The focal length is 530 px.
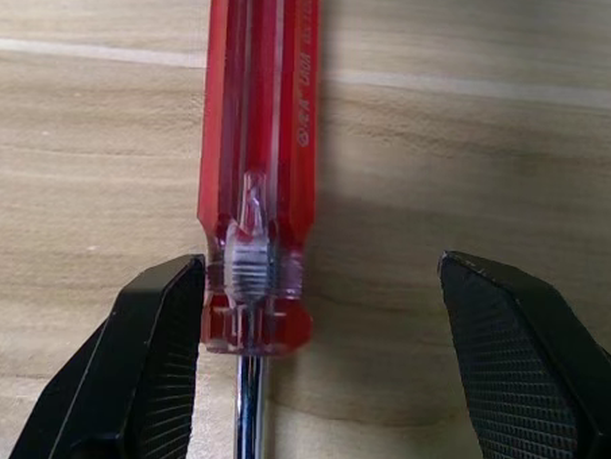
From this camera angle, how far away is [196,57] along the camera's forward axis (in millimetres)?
131

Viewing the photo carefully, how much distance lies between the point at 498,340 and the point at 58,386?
0.061 m

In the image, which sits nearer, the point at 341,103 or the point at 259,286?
the point at 259,286

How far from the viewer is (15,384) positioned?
0.382 feet

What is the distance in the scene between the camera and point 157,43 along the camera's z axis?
131mm

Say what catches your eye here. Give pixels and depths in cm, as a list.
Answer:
- screwdriver (255, 170): 10.9 cm

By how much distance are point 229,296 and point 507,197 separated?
6.5 cm

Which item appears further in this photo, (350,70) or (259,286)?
(350,70)

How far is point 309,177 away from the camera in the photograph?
113 mm

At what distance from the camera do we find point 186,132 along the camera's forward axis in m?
0.127

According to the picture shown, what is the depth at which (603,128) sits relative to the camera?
124 millimetres

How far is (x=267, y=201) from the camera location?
10.8 centimetres

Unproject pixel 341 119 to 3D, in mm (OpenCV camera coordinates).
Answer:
(8, -26, 126)

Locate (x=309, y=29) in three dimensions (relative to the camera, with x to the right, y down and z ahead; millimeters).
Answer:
(1, -45, 120)

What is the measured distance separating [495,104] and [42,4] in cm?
11.8

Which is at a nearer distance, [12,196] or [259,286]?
[259,286]

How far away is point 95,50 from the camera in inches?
5.18

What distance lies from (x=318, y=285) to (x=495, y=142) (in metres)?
0.052
